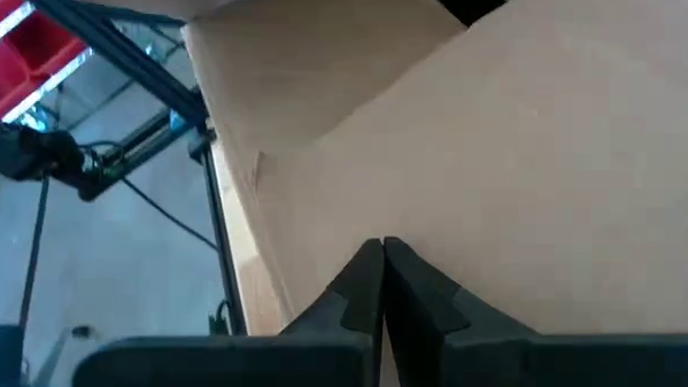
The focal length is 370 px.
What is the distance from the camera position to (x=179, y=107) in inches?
23.13

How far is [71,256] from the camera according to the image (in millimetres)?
1958

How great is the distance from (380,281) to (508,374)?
39 mm

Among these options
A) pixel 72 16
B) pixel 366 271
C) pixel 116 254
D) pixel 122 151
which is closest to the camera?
pixel 366 271

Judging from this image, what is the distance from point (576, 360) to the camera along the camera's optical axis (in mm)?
34

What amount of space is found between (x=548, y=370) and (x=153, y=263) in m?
1.874

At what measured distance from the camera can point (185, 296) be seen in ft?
4.942

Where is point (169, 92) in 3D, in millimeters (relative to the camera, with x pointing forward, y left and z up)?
(568, 264, 153)

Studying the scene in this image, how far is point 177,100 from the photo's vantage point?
1.903 ft

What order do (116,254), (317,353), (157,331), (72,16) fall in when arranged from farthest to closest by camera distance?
(116,254) → (157,331) → (72,16) → (317,353)

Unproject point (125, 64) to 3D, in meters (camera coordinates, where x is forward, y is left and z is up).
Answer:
(0.515, 0.300, 0.177)

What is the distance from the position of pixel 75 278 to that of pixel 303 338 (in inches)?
90.87

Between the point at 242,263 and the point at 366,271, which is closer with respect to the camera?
the point at 366,271

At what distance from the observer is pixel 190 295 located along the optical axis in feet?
4.913

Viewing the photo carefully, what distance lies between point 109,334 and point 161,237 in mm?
452

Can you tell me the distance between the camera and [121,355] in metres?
0.034

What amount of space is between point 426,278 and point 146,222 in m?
2.003

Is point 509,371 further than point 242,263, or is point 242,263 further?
point 242,263

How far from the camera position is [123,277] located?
171.8cm

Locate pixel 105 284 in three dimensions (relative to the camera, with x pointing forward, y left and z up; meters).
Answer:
(1.753, 1.117, -0.425)

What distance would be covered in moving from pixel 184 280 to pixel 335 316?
1659 mm

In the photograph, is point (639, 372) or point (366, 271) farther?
point (366, 271)

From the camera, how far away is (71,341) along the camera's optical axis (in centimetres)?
167.5
